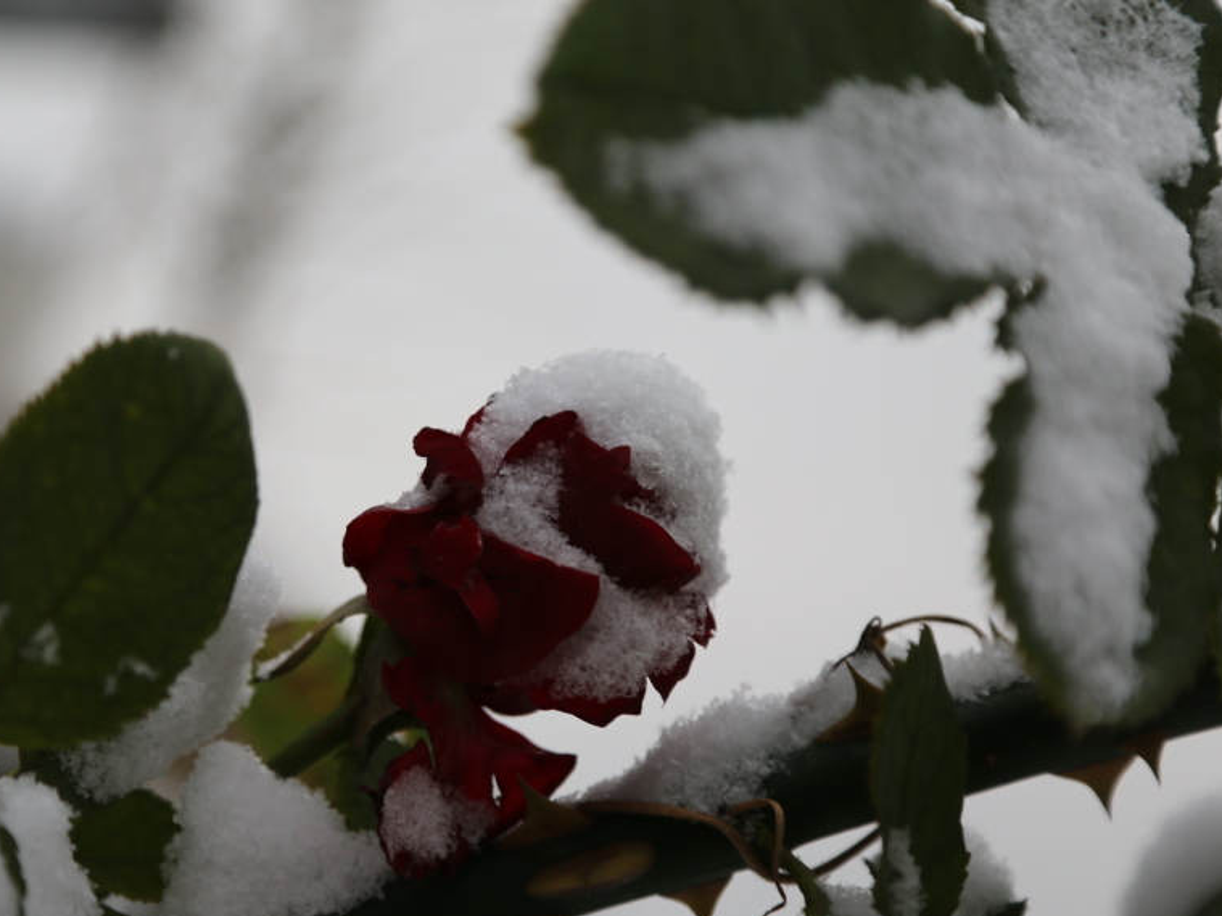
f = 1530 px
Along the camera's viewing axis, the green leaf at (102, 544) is 146 mm out.
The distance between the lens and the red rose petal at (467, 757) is 172 mm.
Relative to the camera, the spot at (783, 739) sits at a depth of 179 mm.
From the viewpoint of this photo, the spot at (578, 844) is 173 mm away.
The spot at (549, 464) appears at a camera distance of 174 mm.
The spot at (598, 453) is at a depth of 170 mm.
